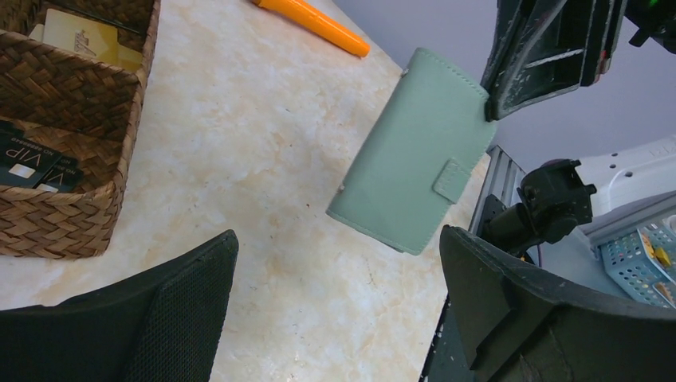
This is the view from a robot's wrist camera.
<question>Left or right of the gripper: the sage-green card holder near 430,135? Use a full sentence.</question>
<answer>Aligning the TCP with the sage-green card holder requires a shift to the right.</answer>
<question>How far does the hand have to reach forward to get level with the black card near 29,158? Use a full sentence.</question>
<answer>In the gripper's forward direction, the gap from the tips to the black card near 29,158 measures 88 mm.</answer>
<question>Along the gripper's pointing direction, would the sage-green card holder lie beyond a 200 mm advance? Write 1 for yes and 0 for no.</question>
<answer>0</answer>
<question>Is the black card near 29,158 left or right of the gripper, and by how much? Use a full sentence.</question>
<answer>Centering the tool tip on the black card near 29,158 calls for a sideways translation of 219 mm left.</answer>
